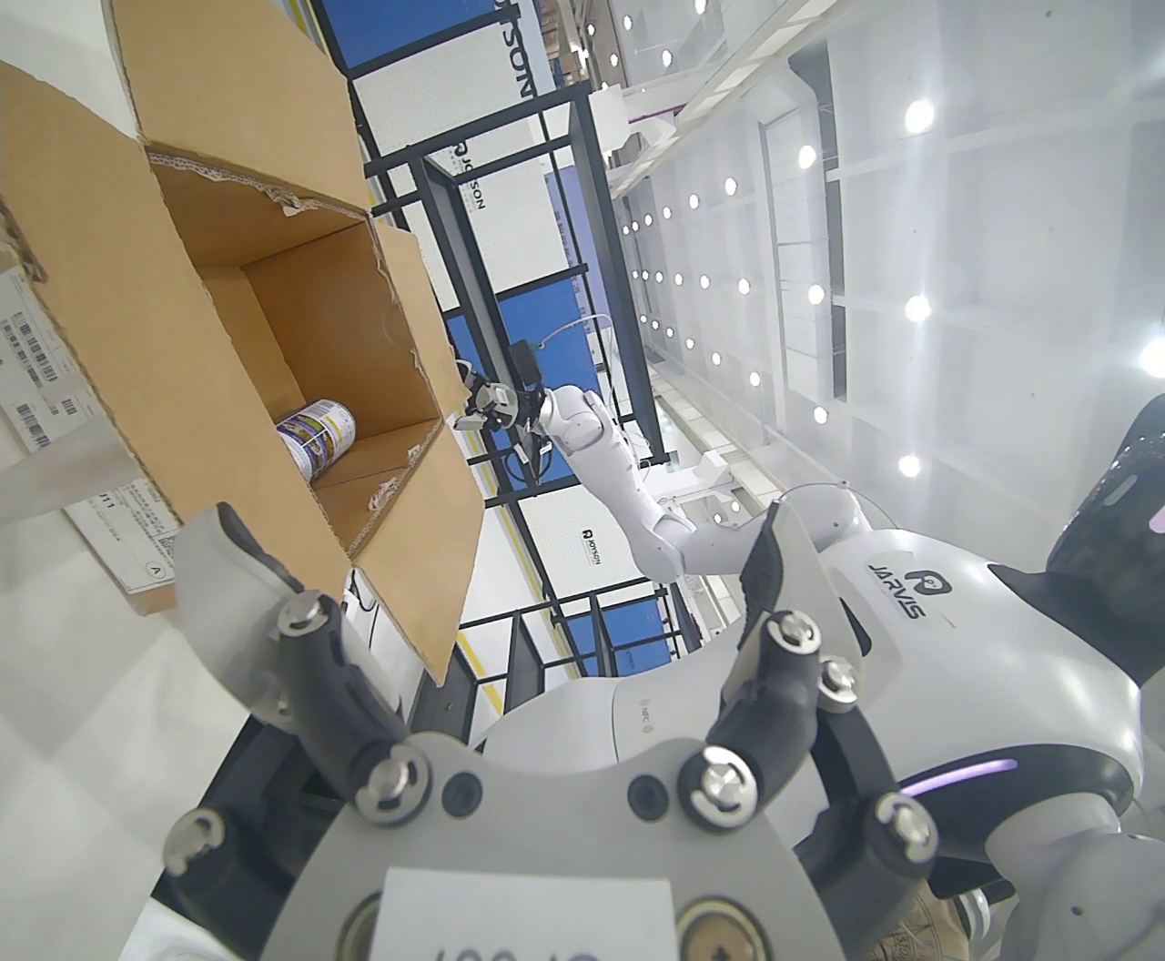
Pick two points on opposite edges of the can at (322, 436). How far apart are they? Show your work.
Physical size ≈ 6.0 cm
Edge pixels: (305, 407), (336, 460)
Size in the image = √((336 − 305)² + (460 − 407)²) = 61 px
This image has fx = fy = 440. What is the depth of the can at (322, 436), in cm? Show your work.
Depth = focal length × physical size ÷ size in the image = 440 × 6.0 ÷ 61 = 43.3 cm
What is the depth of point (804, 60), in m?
3.87
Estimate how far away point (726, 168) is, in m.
5.06
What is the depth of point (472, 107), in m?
2.43
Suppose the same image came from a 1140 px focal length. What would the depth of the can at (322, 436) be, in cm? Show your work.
Depth = focal length × physical size ÷ size in the image = 1140 × 6.0 ÷ 61 = 112.1 cm
